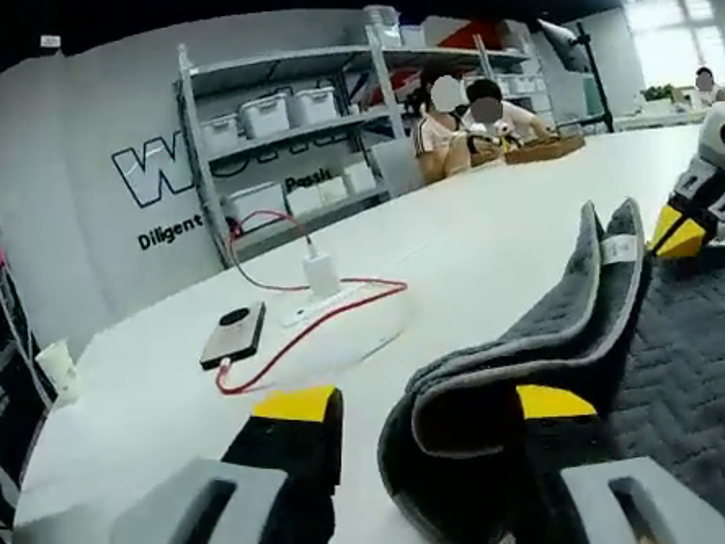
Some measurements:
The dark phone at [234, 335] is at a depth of 434 mm.
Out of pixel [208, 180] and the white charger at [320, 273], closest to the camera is the white charger at [320, 273].
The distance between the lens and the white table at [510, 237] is 473 mm.
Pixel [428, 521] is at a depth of 128 mm.
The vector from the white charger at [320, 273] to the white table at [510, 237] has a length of 280 mm.
